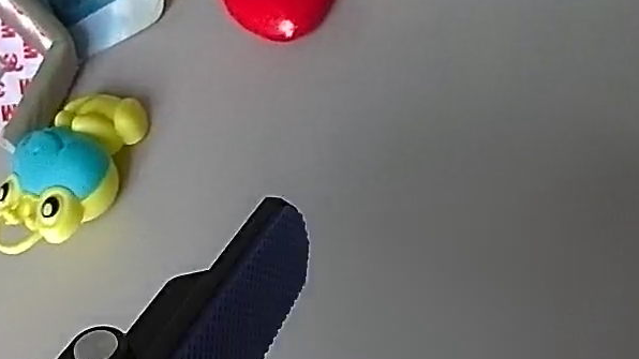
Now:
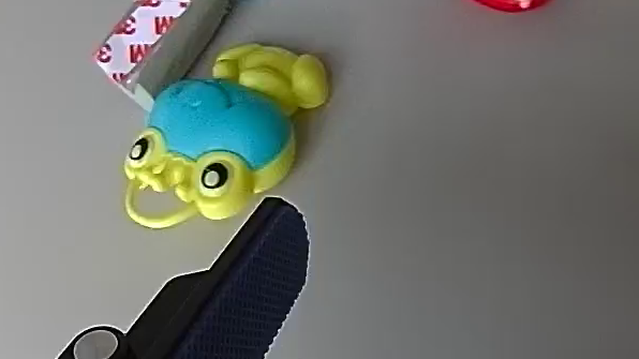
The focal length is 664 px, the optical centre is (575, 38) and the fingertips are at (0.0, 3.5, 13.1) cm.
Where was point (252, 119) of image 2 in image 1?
[78, 158]
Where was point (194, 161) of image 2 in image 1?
[37, 197]
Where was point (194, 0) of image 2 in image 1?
[45, 61]
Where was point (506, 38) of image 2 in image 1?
[284, 65]
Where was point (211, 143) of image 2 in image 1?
[48, 180]
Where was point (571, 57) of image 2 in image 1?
[339, 79]
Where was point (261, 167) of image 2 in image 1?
[85, 197]
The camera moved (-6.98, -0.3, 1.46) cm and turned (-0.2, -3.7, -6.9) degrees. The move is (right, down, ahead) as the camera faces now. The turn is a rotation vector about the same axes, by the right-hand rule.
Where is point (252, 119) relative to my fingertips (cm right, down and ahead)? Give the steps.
Match in image 1: (78, 158)
Lens distortion: too large to triangulate
Depth by eye ≈ 17.4 cm
Right of the camera ≈ -9.3 cm
Down from the camera ≈ 2.3 cm
From the fingertips = (right, down, depth) - fingertips = (-9.3, 2.3, 17.4) - (0.0, 3.5, 13.1) = (-9.3, -1.2, 4.3) cm
Between the fingers? no
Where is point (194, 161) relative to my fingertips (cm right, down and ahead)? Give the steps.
Match in image 1: (37, 197)
Lens distortion: too large to triangulate
Depth by eye ≈ 16.4 cm
Right of the camera ≈ -10.9 cm
Down from the camera ≈ 3.5 cm
From the fingertips = (right, down, depth) - fingertips = (-10.9, 3.5, 16.4) - (0.0, 3.5, 13.1) = (-10.9, 0.0, 3.3) cm
Between the fingers? no
